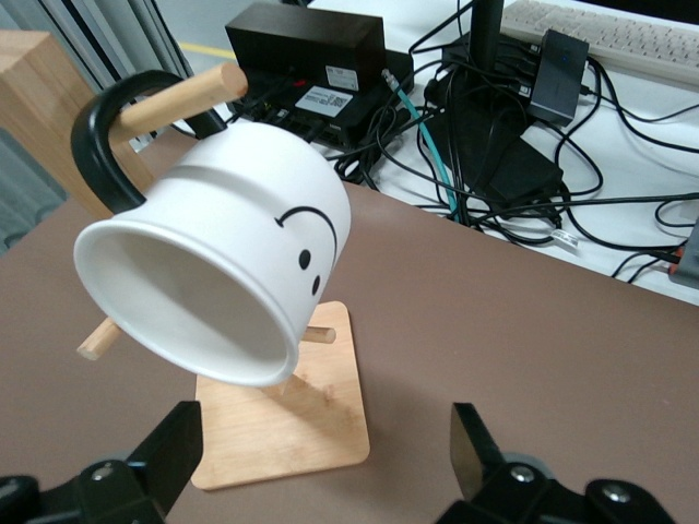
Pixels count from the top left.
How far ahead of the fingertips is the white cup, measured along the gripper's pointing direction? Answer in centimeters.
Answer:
3.8
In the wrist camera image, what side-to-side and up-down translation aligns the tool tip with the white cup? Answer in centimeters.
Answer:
left 5.6 / up 5.3
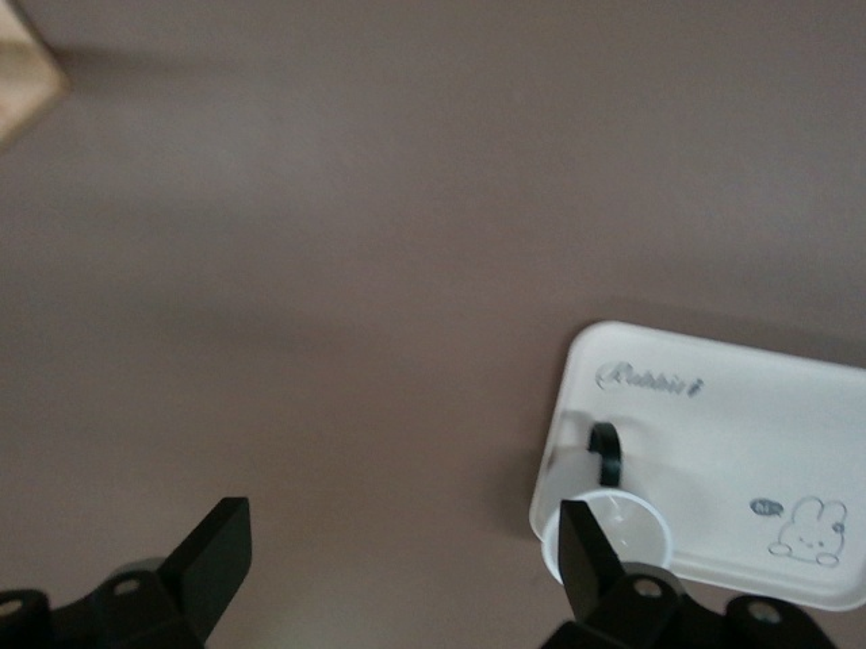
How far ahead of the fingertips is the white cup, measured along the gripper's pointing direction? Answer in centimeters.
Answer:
25.2
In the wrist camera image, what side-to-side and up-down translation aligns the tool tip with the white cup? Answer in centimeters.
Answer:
right 17.3 / down 12.4
